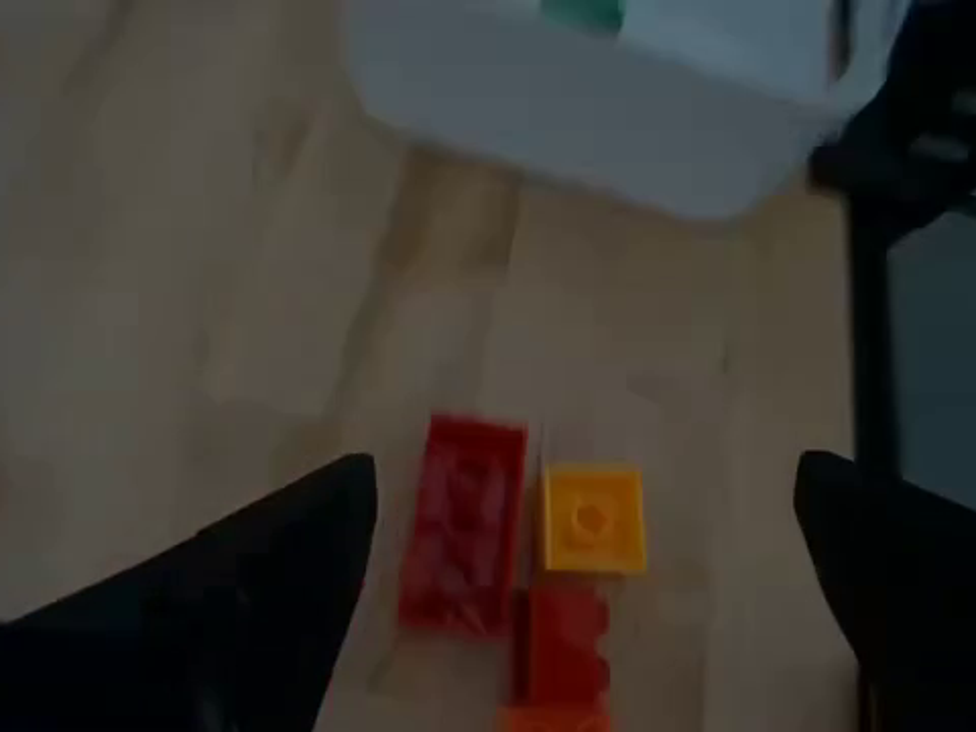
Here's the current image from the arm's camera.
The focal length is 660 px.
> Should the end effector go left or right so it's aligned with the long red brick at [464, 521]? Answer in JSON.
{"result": "left"}
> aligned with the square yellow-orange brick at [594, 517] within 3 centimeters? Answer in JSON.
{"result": false}
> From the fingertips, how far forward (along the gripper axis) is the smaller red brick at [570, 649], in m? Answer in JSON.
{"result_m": 0.049}
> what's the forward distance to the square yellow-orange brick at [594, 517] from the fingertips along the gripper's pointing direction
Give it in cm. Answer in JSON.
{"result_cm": 8.1}
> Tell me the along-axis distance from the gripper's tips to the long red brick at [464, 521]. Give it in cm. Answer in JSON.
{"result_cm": 7.4}
